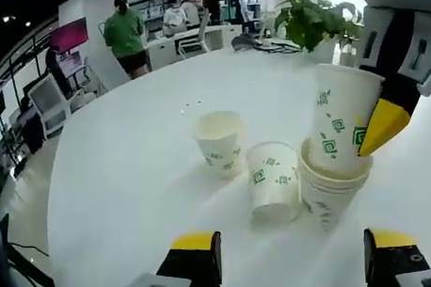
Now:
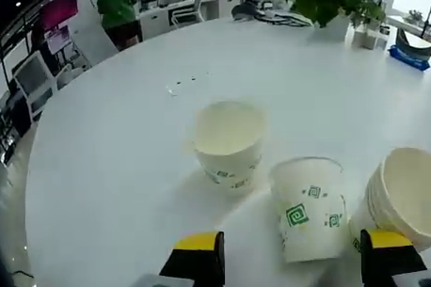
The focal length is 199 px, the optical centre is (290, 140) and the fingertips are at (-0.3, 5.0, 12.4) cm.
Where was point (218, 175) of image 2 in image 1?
[212, 157]
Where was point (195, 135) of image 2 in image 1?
[195, 130]
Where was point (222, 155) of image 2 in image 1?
[213, 140]
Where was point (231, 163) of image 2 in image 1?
[220, 147]
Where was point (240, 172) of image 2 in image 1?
[226, 155]
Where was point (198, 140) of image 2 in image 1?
[197, 133]
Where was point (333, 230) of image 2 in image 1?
[283, 187]
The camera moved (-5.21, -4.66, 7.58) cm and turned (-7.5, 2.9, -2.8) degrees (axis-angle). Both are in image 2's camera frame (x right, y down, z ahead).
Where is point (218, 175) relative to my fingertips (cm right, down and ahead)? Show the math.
Match in image 1: (212, 157)
Lens distortion: small
Corrected for the turn = (212, 157) rotated by (7.5, -2.9, 2.8) degrees = (200, 127)
Shift in y = 127 - 175 = -48 px
Pixels from centre = 127 - 140 = -13 px
Depth = (focal length * move down - pixels from centre * move ahead) / shift = (199 * (-4.66) - (-13) * 7.58) / (-48) = (-927.34 - (-98.54)) / (-48) = -828.8 / (-48) = 17.3 cm
Right of the camera ≈ -6.5 cm
Down from the camera ≈ 3.2 cm
Offset = (right, down, depth) - fingertips = (-6.5, 3.2, 17.3) - (-0.3, 5.0, 12.4) = (-6.2, -1.8, 4.9) cm
Between the fingers? no
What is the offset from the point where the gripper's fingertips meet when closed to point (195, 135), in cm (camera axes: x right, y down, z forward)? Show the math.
Match in image 1: (195, 130)
Lens distortion: small
Corrected for the turn = (195, 130) rotated by (7.5, -2.9, 2.8) degrees = (182, 98)
Shift in y = 98 - 135 = -37 px
Pixels from centre = 98 - 140 = -42 px
Depth = (focal length * move down - pixels from centre * move ahead) / shift = (199 * (-4.66) - (-42) * 7.58) / (-37) = (-927.34 - (-318.36)) / (-37) = -608.98 / (-37) = 16.5 cm
Right of the camera ≈ -8.5 cm
Down from the camera ≈ -0.4 cm
Offset = (right, down, depth) - fingertips = (-8.5, -0.4, 16.5) - (-0.3, 5.0, 12.4) = (-8.2, -5.4, 4.1) cm
Between the fingers? no
